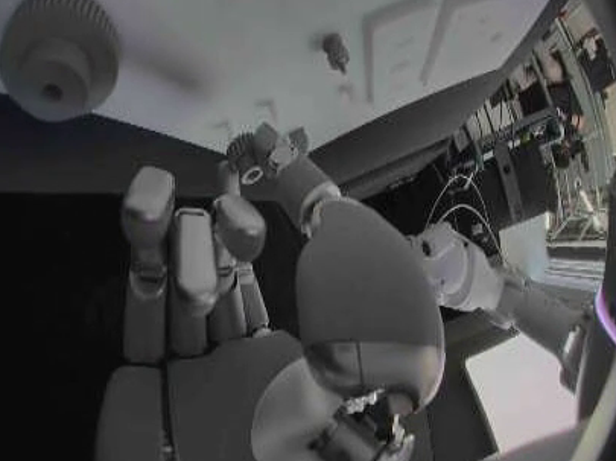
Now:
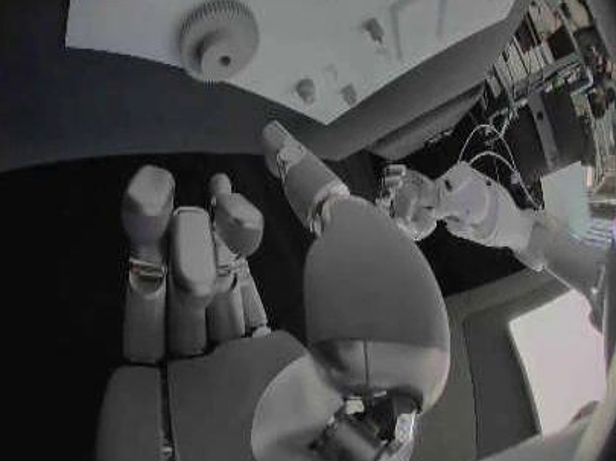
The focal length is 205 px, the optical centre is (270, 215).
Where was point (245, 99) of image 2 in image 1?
[146, 137]
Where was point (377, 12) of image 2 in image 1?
[344, 24]
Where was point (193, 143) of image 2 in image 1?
[93, 184]
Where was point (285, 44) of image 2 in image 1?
[184, 60]
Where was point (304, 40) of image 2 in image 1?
[218, 55]
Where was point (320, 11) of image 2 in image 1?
[239, 4]
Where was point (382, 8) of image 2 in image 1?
[352, 17]
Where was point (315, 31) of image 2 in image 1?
[235, 40]
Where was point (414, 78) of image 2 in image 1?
[383, 126]
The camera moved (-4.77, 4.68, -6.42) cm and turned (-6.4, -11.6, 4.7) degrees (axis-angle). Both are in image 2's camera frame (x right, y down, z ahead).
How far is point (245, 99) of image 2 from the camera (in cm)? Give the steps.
In image 1: (146, 137)
Lens distortion: too large to triangulate
Estimated depth: about 22.4 cm
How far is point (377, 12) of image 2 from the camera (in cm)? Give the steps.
In image 1: (344, 24)
Lens distortion: too large to triangulate
Estimated depth: about 14.4 cm
